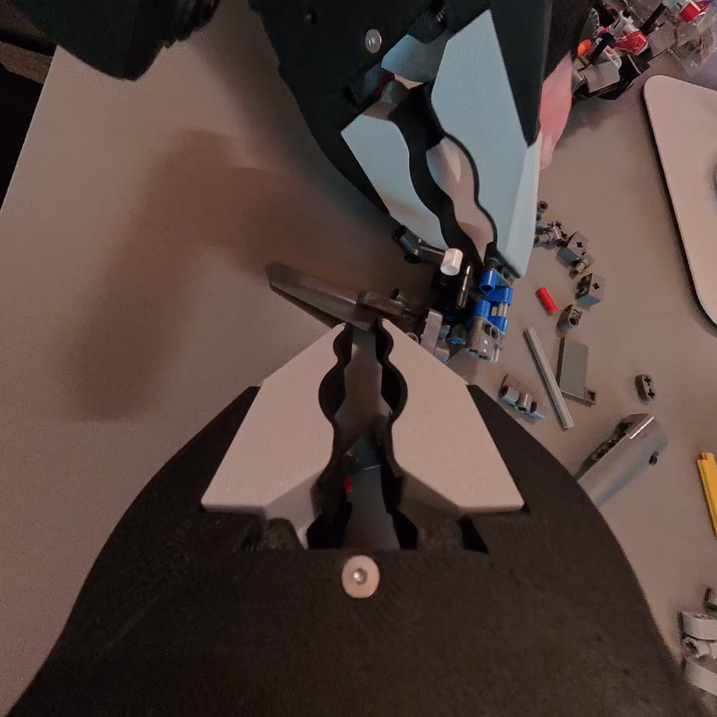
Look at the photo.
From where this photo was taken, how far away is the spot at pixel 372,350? Looks like 15.8 centimeters.
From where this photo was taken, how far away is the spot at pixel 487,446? Looks like 7.6 centimeters.
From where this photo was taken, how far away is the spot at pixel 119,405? Looks like 13.2 centimeters.
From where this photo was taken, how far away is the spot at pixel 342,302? Looks like 15.7 centimeters.
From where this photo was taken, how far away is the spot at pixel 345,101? Looks like 12.7 centimeters.
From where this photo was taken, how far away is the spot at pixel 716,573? Looks like 16.6 centimeters.
